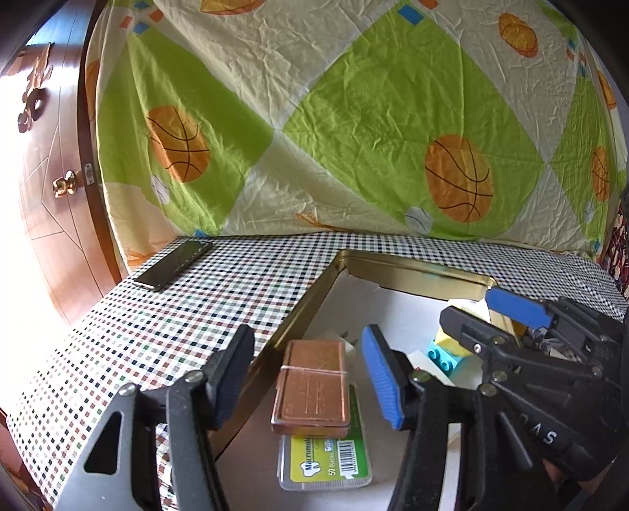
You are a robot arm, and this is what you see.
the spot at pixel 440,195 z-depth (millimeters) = 358
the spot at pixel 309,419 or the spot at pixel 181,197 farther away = spot at pixel 181,197
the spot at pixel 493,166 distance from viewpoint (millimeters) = 307
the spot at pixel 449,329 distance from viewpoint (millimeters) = 125
